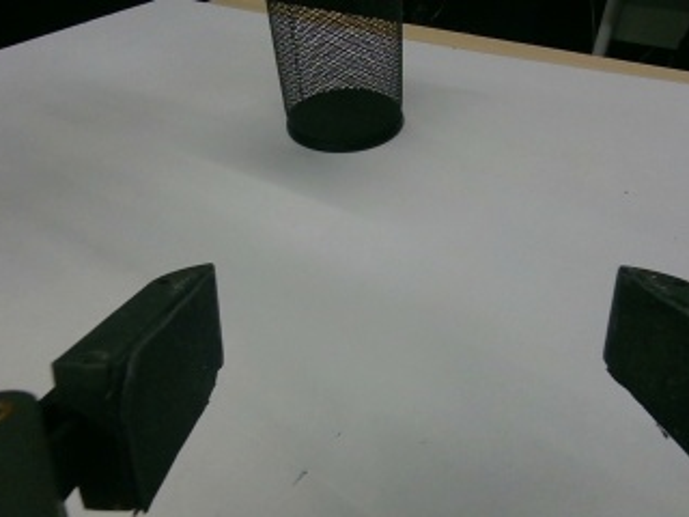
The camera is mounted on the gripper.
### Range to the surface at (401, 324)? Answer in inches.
Approx. 8.0 inches

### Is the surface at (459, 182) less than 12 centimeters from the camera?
No

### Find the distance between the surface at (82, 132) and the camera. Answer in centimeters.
Approx. 35.4 centimeters

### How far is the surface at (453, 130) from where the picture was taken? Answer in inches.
Approx. 12.5 inches

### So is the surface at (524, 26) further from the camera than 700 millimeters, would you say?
Yes

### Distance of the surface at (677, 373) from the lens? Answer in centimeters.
Approx. 7.4 centimeters

